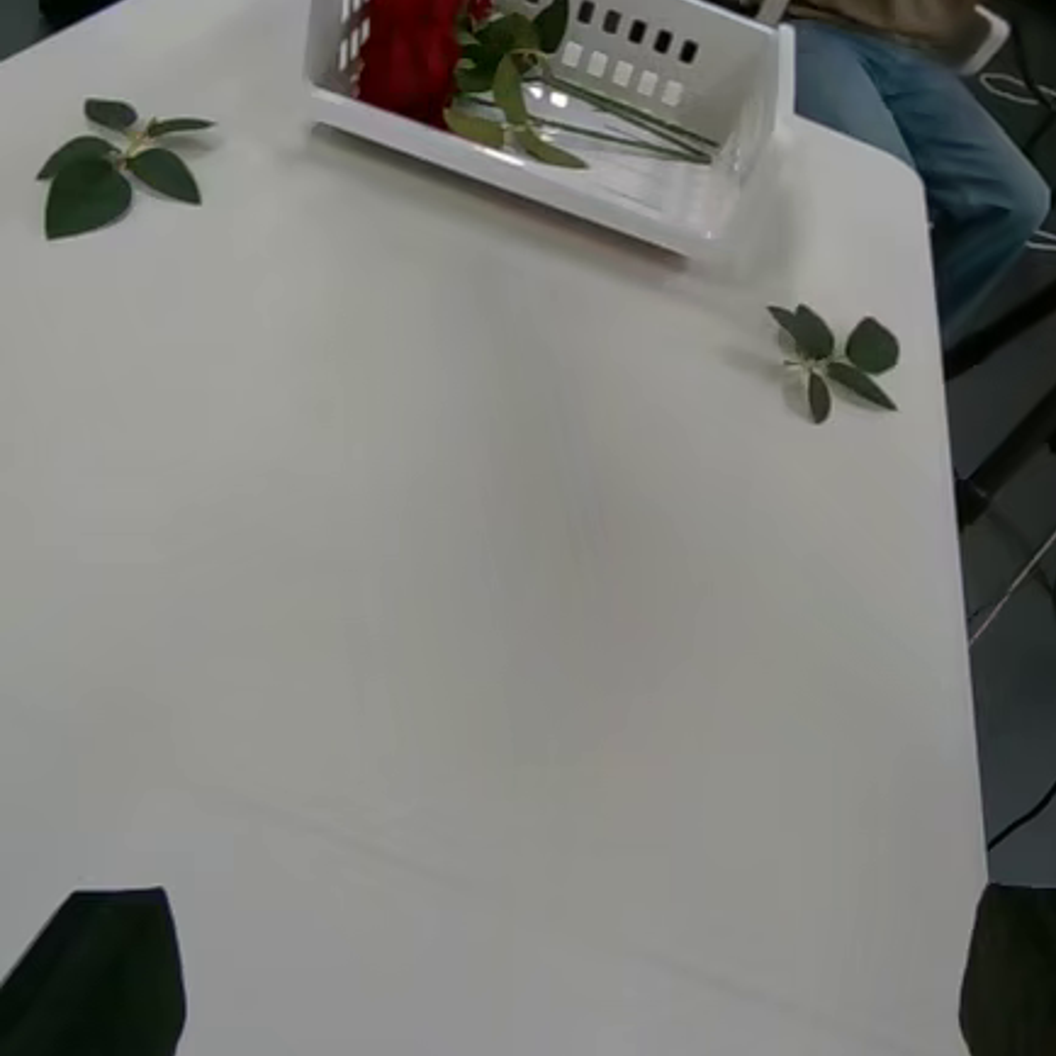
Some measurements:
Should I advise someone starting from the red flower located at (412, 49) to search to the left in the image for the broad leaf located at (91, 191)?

yes

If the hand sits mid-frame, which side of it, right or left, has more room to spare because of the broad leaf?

right

